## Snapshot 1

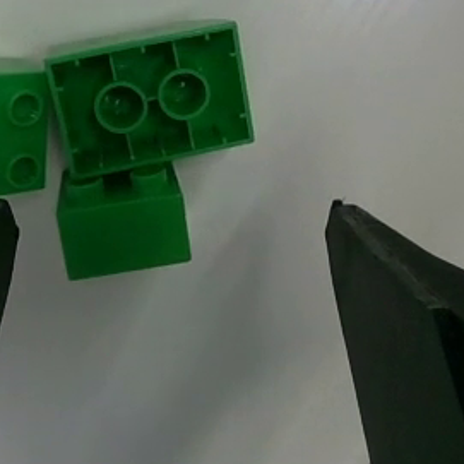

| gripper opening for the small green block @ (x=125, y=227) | 3.1 cm |
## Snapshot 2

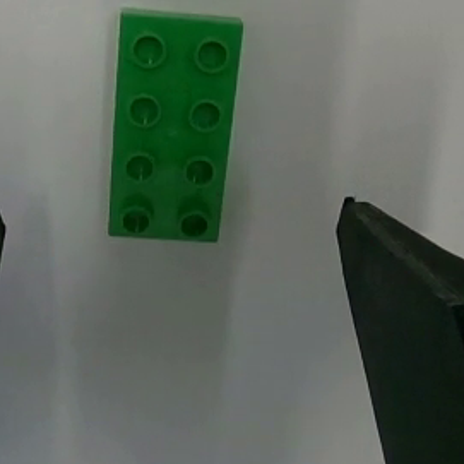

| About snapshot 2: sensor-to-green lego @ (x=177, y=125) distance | 17.6 cm |
